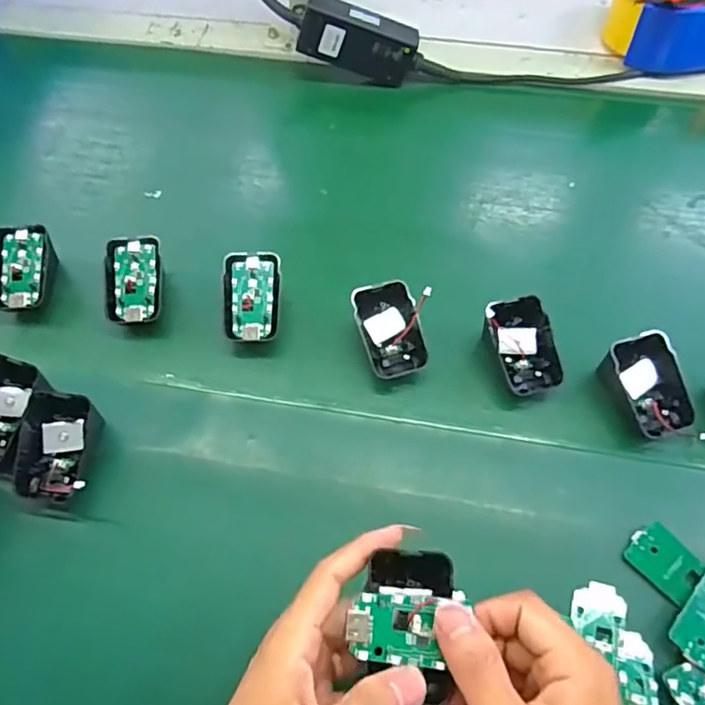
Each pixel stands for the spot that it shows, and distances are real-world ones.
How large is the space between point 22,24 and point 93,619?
0.650 meters

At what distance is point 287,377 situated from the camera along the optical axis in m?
0.444

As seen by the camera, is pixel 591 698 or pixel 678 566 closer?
pixel 591 698

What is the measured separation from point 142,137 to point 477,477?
1.485ft

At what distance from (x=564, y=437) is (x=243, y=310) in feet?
0.834

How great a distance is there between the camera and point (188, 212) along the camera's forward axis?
20.96 inches

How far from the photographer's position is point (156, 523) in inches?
15.23

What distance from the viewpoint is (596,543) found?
38.2 centimetres

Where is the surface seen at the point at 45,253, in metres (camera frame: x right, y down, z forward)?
(-0.249, -0.081, 0.457)

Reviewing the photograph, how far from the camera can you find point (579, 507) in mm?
393

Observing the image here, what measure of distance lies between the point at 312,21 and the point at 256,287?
11.66 inches

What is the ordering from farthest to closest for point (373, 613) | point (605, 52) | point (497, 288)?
point (605, 52) > point (497, 288) > point (373, 613)

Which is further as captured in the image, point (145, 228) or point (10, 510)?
point (145, 228)

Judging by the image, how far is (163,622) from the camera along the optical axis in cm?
36.8

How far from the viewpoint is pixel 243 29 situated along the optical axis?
0.651 meters

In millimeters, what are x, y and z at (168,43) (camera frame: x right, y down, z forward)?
(-208, -347, 637)

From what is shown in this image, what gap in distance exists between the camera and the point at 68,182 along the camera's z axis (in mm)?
540

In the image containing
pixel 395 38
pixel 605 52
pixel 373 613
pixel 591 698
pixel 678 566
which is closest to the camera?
pixel 591 698

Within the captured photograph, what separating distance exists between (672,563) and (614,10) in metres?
0.565

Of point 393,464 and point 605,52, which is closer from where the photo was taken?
point 393,464

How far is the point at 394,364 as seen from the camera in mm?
433

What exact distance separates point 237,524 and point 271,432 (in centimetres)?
6.6

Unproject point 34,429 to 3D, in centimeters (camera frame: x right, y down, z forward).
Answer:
(-21.2, 5.1, 37.6)
